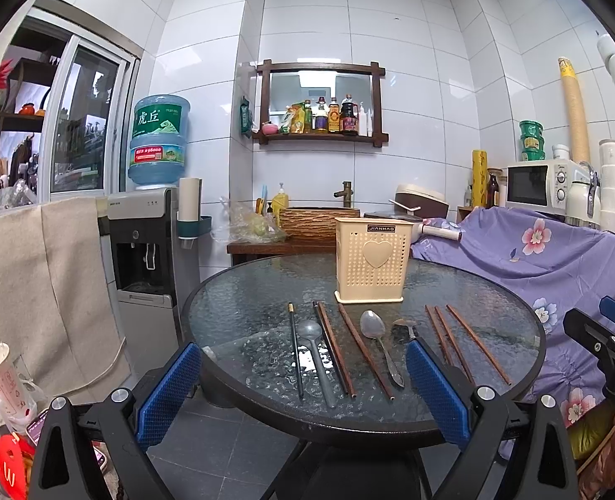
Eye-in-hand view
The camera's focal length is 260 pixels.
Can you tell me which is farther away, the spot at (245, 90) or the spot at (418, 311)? In this photo, of the spot at (245, 90) and the spot at (418, 311), the more distant one is the spot at (245, 90).
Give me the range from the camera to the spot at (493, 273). From the lens, the spot at (493, 273) is about 813 mm away.
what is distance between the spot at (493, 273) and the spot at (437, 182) The distance of the spot at (493, 273) from the spot at (437, 182) is about 805 mm.
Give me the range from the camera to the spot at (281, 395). Along the camera's viewing axis, the spot at (281, 395) is 234 mm out.
